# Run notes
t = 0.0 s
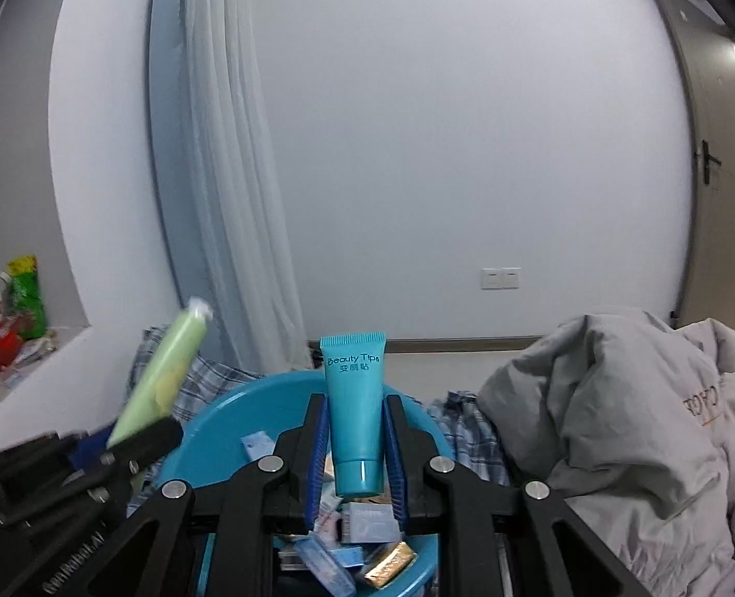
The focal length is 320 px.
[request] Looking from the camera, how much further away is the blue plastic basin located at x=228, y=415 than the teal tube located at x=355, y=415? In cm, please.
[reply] 28.1
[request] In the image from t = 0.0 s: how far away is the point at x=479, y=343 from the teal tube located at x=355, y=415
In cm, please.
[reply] 139.6
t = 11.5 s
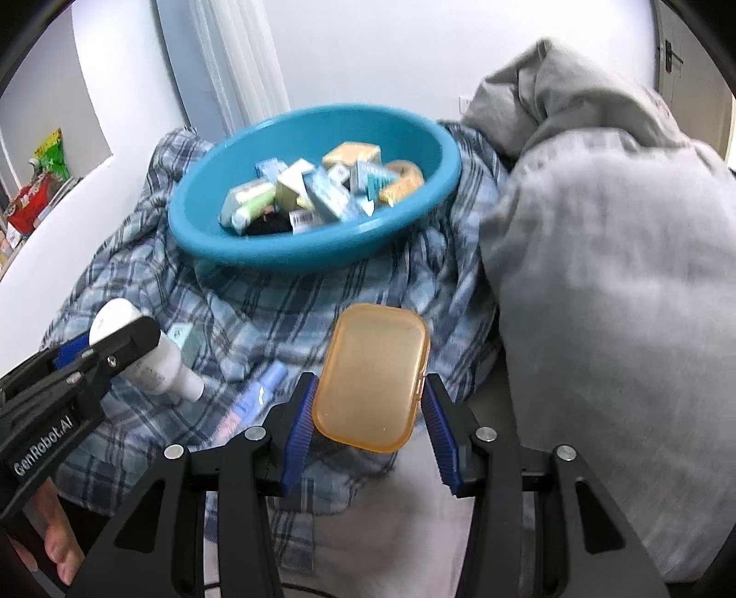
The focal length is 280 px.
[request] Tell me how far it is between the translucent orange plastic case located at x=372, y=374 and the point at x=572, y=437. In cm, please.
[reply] 9.3
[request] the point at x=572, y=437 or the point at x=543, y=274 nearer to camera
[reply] point at x=572, y=437
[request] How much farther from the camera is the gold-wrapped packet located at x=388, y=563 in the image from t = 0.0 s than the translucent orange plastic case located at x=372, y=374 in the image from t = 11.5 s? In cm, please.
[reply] 11.0
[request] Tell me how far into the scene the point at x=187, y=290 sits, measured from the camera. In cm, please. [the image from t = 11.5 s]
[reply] 29.3
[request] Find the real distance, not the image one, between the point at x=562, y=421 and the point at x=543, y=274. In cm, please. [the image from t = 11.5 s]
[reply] 7.1
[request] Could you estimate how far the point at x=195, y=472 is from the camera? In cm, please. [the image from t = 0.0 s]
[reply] 31.4
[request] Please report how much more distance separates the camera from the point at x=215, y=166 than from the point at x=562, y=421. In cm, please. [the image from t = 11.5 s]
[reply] 22.9
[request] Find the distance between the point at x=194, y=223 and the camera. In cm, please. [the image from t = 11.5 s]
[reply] 25.8
